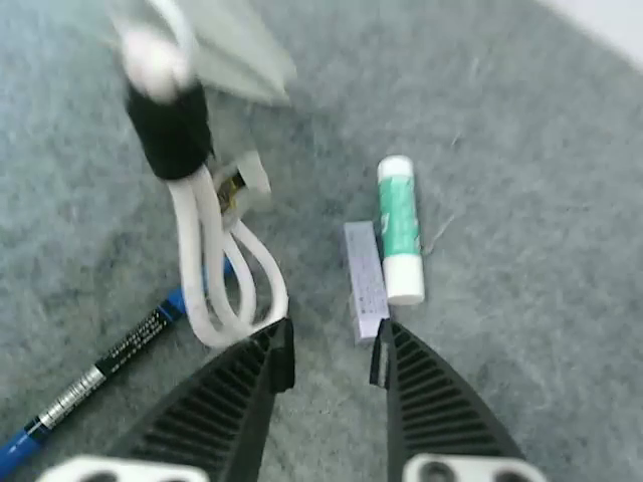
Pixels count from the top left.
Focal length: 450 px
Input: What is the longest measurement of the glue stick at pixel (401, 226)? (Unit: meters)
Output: Around 0.080 meters
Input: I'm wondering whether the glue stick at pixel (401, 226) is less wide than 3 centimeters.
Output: Yes
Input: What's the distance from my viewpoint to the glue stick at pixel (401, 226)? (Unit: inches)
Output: Around 8.9 inches
